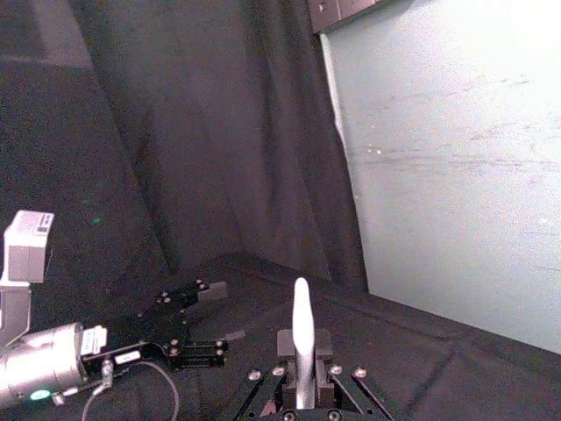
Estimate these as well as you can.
Q: Please report the distance between the lens and the spot at pixel column 463, row 212.
A: roughly 70.1 centimeters
Q: I need to know: is the spot at pixel column 119, row 182 nearer the camera than the spot at pixel column 295, row 139 is? Write 1 for yes and 0 for no.
A: 1
Q: does the spot at pixel column 349, row 277 sit further than 49 centimeters away from the lens
Write 1 for yes and 0 for no.
A: 1
Q: Are the camera and the spot at pixel column 129, row 228 separated by more than 200 centimeters? Write 1 for yes and 0 for no.
A: 0
